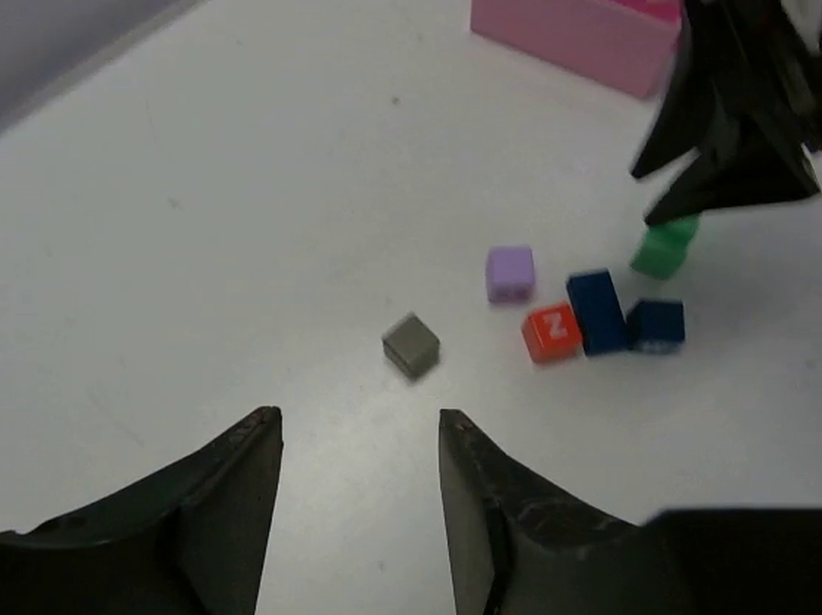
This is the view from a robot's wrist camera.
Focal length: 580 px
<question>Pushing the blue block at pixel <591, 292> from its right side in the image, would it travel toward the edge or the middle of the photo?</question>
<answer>the middle</answer>
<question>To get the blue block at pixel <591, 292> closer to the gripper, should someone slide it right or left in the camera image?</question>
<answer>left</answer>
